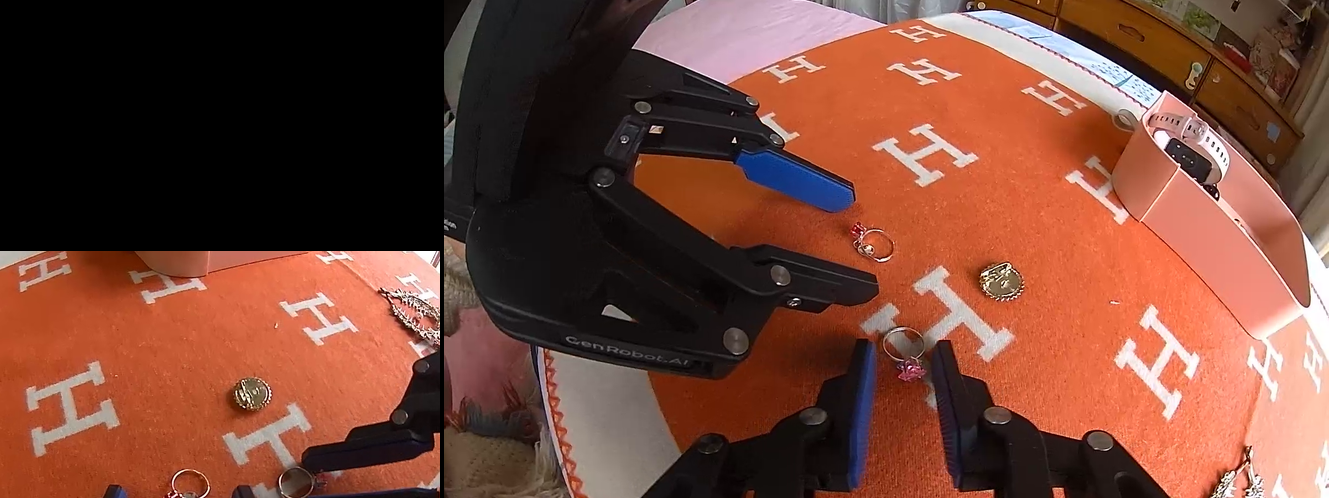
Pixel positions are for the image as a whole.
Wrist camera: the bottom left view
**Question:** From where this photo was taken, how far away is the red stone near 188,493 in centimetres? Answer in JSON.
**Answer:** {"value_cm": 12.9}

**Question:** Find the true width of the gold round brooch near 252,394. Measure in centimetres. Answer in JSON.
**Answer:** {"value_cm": 2.1}

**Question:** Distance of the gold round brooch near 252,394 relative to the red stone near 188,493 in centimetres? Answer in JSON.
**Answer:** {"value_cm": 6.0}

